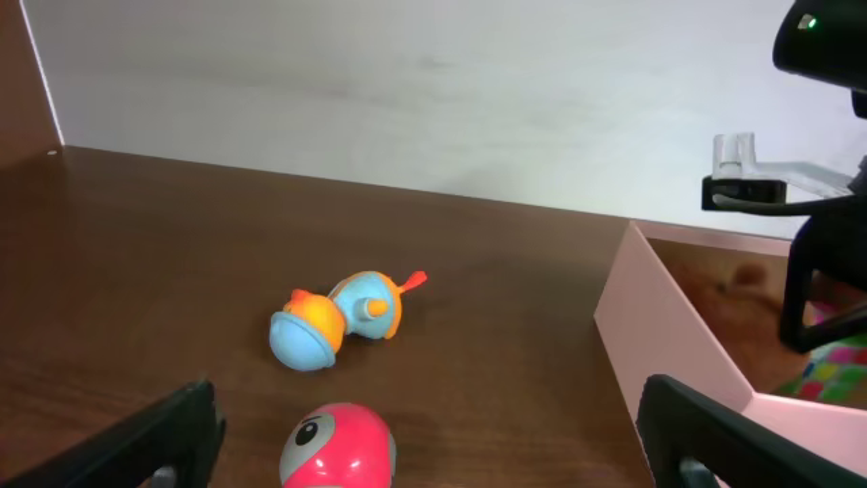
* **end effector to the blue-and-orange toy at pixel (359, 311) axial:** 8.0 inches
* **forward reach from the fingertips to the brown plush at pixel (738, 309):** 9.1 inches
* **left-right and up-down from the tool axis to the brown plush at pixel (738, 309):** right by 10.0 inches / down by 5.3 inches
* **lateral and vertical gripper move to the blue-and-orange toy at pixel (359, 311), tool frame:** left by 2.2 inches / down by 4.6 inches
